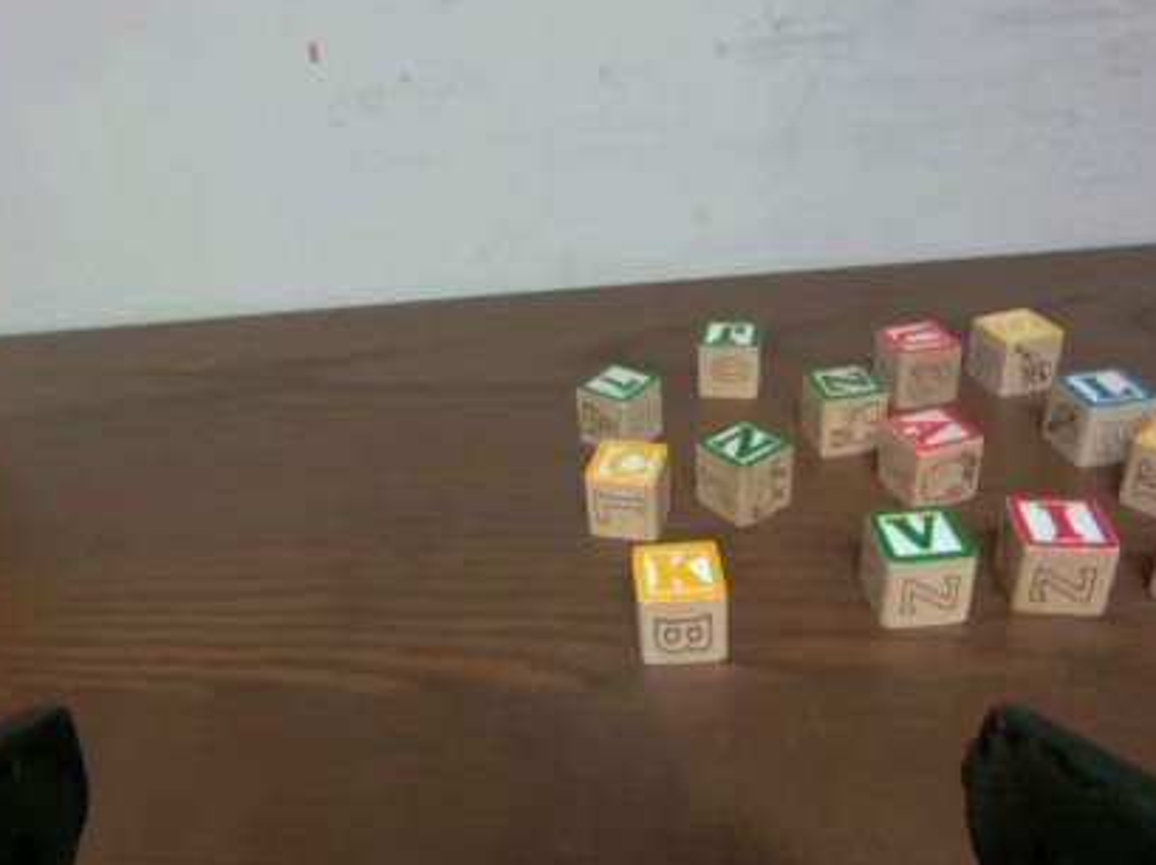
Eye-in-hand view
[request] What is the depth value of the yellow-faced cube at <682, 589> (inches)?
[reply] 12.2
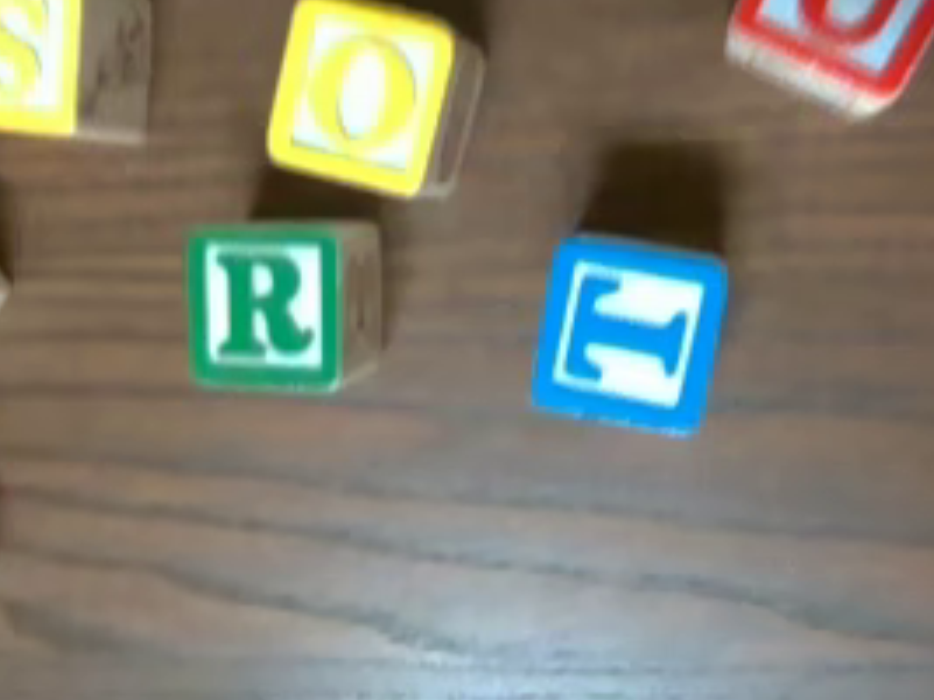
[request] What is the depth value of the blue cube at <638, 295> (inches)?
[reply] 7.7
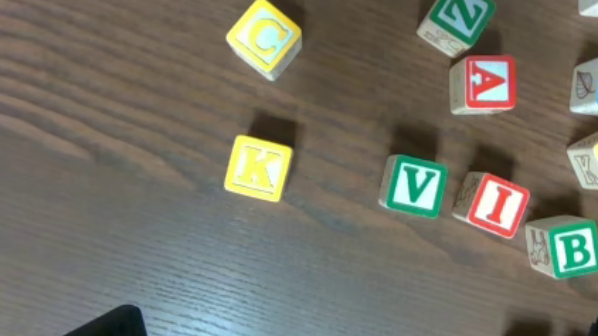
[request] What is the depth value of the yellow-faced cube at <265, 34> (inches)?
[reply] 9.6
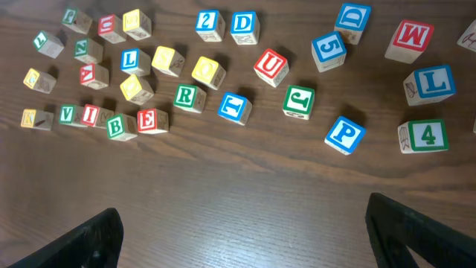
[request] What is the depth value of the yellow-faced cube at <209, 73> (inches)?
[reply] 12.2
